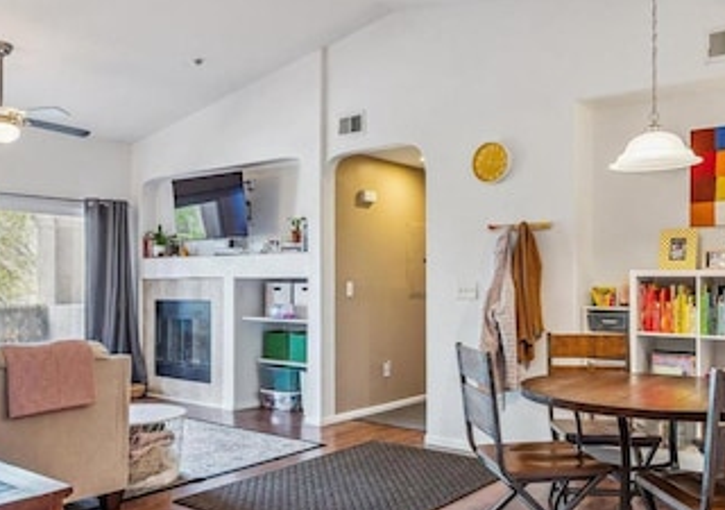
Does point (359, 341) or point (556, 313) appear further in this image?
point (359, 341)

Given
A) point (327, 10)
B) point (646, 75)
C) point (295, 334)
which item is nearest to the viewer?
point (646, 75)

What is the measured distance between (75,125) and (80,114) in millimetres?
288

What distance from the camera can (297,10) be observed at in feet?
17.2

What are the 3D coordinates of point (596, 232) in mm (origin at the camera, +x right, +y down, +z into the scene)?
(1557, -134, 4618)

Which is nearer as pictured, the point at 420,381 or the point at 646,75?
the point at 646,75

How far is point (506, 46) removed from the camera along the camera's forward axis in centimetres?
485

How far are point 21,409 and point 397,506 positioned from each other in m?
1.88

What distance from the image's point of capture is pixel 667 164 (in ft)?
9.47

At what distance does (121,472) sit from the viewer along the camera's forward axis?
11.3 feet

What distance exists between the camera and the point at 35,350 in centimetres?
321

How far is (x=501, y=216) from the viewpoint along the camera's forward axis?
4.79 metres

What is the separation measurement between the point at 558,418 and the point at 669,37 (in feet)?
7.69

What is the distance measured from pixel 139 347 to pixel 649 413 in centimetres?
604

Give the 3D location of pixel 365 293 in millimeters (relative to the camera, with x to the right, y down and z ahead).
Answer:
(35, 364, 6188)

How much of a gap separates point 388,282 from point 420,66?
2.03m

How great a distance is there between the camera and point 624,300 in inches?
172

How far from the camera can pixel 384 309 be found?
6393 mm

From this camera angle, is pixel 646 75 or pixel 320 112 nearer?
pixel 646 75

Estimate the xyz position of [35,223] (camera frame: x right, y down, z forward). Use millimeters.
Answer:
(-3212, -284, 6915)

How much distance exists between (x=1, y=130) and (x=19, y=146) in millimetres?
2260

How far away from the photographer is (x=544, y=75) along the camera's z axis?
4.66 metres

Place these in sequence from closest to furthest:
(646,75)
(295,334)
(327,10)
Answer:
(646,75), (327,10), (295,334)
